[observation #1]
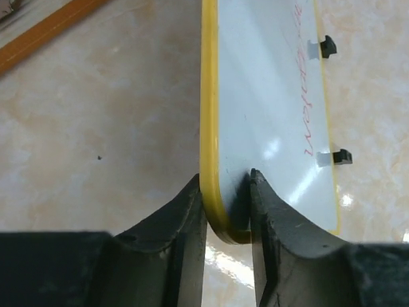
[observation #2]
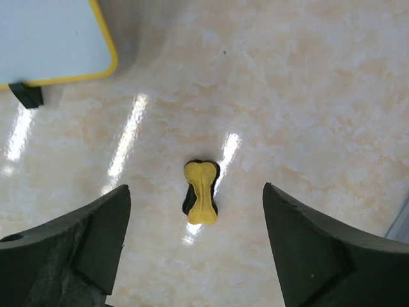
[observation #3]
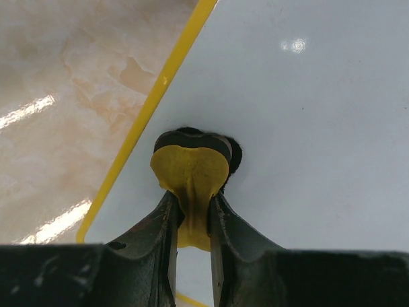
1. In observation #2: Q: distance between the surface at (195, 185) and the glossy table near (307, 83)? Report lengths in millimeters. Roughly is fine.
173
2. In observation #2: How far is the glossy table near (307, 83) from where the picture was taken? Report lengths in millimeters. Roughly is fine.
289
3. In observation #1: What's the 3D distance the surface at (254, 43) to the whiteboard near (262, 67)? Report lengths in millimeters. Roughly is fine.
16
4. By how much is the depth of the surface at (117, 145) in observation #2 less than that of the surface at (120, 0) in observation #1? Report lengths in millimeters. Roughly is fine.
103
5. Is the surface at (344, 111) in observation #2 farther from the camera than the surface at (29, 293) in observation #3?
Yes
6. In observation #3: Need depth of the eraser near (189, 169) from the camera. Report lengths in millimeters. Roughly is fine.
118
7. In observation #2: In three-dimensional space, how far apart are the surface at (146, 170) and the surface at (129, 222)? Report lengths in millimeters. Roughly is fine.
69
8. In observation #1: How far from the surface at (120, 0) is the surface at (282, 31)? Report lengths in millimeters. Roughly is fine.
246
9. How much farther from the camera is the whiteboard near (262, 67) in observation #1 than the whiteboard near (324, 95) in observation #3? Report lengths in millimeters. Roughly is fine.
68
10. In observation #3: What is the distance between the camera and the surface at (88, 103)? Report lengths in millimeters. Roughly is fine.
243
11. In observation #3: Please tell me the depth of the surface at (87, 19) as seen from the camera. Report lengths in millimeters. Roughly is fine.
255
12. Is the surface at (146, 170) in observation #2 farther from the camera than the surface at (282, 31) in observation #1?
Yes
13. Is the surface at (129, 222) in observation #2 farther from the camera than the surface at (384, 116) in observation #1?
No
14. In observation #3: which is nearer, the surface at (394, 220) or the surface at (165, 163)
surface at (165, 163)
